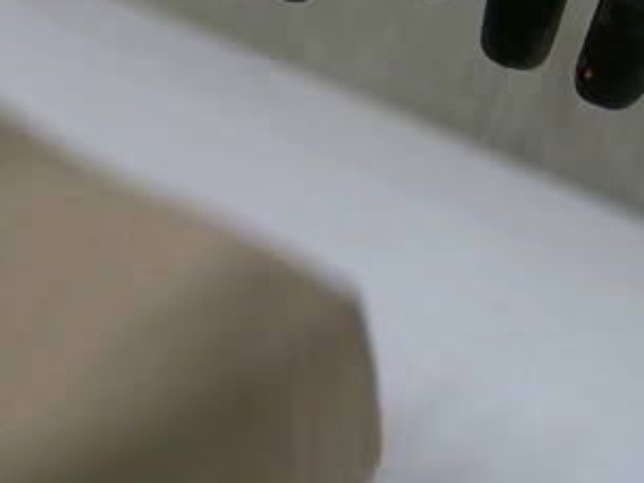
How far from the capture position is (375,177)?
645mm

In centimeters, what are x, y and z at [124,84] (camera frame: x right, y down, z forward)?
(-16.6, -13.1, 70.0)

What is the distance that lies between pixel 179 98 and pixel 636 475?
0.45 meters

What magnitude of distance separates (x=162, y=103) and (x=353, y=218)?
0.669ft

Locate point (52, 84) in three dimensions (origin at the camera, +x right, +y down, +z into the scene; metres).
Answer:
(-0.219, -0.128, 0.674)

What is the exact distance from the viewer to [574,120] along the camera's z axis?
0.69 meters

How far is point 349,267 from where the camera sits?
1.720 ft

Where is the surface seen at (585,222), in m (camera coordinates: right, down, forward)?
(0.200, -0.014, 0.656)

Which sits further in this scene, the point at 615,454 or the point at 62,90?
the point at 62,90

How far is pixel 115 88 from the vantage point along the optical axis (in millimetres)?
688

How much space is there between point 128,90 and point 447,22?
276mm

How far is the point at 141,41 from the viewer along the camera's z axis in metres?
0.80

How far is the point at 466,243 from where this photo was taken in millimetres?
587

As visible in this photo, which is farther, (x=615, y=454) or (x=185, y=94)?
(x=185, y=94)

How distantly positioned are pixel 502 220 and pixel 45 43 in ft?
1.40

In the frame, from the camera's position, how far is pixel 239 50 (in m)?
0.83

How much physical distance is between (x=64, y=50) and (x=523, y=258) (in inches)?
17.27

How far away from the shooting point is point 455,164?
0.70 m

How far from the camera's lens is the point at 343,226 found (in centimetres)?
56.7

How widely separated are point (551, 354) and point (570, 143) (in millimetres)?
261
